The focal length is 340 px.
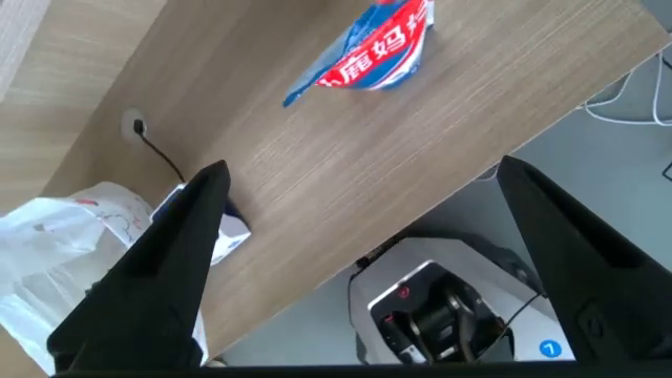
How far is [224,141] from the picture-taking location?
49.8 centimetres

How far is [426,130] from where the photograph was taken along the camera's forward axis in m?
0.392

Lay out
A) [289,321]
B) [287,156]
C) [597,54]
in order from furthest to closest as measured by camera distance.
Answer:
[289,321] → [287,156] → [597,54]

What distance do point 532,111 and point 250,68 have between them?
0.352 meters

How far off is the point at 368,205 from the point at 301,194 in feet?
0.302

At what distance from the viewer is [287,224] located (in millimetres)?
471

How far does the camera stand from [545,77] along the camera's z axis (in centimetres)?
34.7

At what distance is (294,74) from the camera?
0.445 meters

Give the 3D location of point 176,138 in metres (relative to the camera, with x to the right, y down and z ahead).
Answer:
(-0.248, -0.076, 0.532)

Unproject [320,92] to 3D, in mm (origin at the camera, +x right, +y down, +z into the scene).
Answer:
(-19, -119, 434)

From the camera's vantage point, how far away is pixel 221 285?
0.527 metres

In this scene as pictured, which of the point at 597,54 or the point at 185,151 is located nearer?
the point at 597,54

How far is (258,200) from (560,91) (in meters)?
0.382

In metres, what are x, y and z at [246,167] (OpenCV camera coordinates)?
(-0.128, -0.028, 0.488)

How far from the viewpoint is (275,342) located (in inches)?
53.95

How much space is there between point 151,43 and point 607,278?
615mm

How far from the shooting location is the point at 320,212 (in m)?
0.451

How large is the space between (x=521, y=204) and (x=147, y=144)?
0.581 m

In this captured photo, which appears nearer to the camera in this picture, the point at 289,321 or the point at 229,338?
the point at 229,338

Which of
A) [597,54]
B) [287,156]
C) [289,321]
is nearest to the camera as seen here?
[597,54]

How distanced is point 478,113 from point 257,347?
1.355 meters

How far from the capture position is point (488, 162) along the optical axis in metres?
0.373

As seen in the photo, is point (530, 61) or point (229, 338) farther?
point (229, 338)
